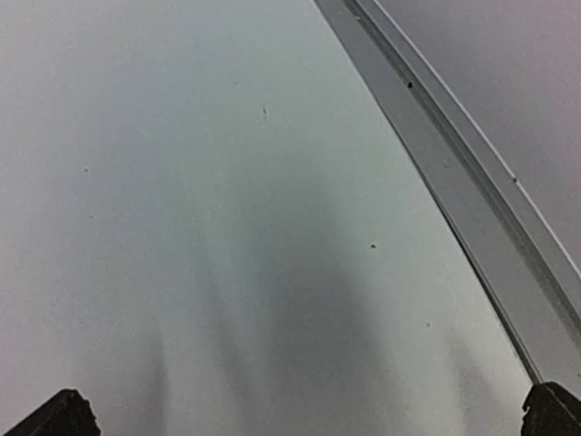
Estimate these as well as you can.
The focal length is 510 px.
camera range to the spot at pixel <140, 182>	22 centimetres
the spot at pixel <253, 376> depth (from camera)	16 centimetres
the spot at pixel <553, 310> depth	17 centimetres
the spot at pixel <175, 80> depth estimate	25 centimetres
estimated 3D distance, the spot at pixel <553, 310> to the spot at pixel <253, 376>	11 centimetres
